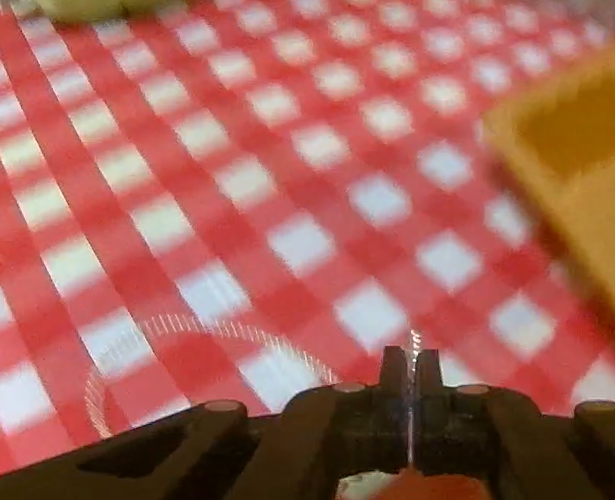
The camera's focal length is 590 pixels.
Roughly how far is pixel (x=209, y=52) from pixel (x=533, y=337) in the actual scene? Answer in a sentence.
In the real scene, pixel (x=209, y=52) and pixel (x=533, y=337) are separated by 30.8 cm, point to point.

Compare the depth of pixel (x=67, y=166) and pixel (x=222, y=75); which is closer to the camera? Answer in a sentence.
Looking at pixel (x=67, y=166) and pixel (x=222, y=75), what sits nearer the lens is pixel (x=67, y=166).

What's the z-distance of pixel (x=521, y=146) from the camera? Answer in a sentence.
Looking through the camera, pixel (x=521, y=146) is about 28.5 cm away.

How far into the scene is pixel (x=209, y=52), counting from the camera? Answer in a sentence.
Relative to the camera, pixel (x=209, y=52) sits at a depth of 42.2 cm.

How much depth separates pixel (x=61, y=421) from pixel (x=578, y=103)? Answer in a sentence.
Measured from the camera, pixel (x=578, y=103) sits behind pixel (x=61, y=421) by 7.0 cm.

